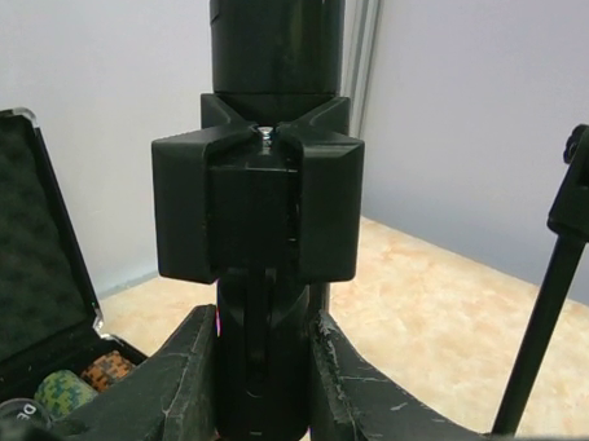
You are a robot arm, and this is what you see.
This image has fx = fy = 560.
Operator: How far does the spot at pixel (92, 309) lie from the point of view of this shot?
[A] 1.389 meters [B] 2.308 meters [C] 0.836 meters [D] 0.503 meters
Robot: D
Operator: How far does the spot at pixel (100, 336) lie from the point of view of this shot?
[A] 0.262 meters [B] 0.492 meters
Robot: B
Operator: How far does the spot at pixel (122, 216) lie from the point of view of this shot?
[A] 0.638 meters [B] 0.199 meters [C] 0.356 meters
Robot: A
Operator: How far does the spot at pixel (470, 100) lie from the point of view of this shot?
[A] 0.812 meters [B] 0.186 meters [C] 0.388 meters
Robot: A
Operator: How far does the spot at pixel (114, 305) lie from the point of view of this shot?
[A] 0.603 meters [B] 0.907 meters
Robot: A
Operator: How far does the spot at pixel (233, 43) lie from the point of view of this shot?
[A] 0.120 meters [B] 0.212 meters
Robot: A
